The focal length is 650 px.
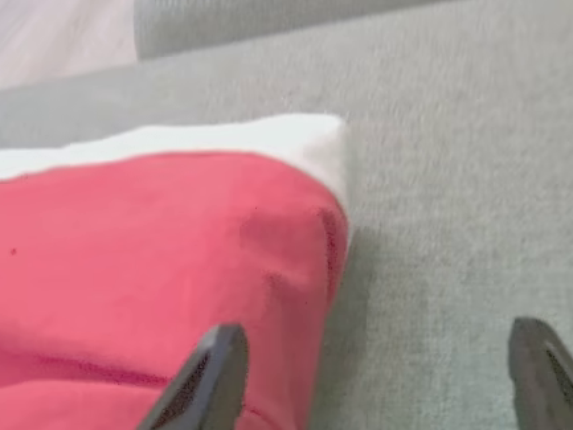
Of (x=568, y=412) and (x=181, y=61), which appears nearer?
(x=568, y=412)

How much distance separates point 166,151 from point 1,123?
0.653ft

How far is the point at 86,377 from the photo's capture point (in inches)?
5.01

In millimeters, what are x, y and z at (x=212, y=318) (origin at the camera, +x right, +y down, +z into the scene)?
(-14, 20, 124)

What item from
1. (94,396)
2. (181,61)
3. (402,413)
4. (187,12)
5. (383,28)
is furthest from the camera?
(187,12)

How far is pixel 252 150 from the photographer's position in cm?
16.2

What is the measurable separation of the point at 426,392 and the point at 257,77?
178 mm

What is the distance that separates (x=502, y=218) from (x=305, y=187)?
64 millimetres

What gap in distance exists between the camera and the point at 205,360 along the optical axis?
0.099m

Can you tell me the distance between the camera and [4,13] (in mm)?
1551

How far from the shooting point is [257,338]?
0.125 metres

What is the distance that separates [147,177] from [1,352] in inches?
1.98

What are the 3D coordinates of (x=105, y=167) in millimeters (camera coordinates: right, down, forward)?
(-44, -11, 171)

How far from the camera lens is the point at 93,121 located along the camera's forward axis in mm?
302

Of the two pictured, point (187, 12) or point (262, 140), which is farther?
point (187, 12)

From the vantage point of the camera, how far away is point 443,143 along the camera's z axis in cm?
21.2

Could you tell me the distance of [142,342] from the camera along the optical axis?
12.3 cm

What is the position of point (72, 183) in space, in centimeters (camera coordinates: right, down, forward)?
(-5.2, -0.7, 17.0)

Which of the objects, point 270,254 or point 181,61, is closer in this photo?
point 270,254

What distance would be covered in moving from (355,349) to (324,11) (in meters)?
0.334

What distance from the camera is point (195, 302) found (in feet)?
0.414

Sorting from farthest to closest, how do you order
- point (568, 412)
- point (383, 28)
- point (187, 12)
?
point (187, 12)
point (383, 28)
point (568, 412)
